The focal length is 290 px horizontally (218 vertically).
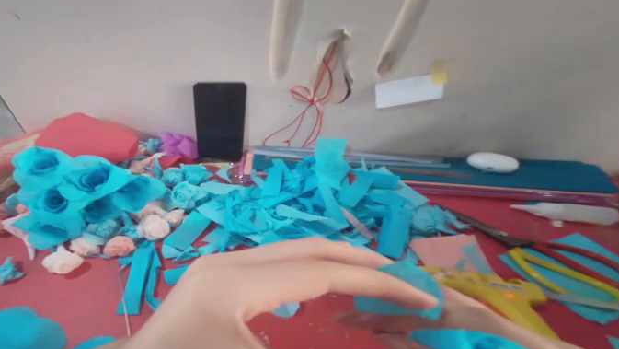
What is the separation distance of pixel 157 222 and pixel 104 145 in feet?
0.56

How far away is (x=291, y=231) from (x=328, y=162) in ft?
0.42

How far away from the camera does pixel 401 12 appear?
1.253 ft

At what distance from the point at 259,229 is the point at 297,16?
0.32 metres

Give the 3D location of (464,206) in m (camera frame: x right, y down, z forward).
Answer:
(0.202, 0.062, 0.466)

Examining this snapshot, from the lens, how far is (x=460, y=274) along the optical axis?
0.33m

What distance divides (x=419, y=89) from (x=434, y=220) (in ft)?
0.72

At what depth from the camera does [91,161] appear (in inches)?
10.30

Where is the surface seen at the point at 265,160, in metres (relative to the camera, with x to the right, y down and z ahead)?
(-0.067, -0.029, 0.462)

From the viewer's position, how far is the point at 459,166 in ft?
1.78

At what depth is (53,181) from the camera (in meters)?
0.24

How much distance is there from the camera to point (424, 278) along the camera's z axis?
10.7cm

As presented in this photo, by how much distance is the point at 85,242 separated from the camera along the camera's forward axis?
0.26 m

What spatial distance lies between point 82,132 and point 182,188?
183 mm

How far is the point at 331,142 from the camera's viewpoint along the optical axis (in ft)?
1.34

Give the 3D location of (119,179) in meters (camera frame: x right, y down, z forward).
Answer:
(-0.194, 0.004, 0.265)

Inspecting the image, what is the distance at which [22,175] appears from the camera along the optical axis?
0.734 feet
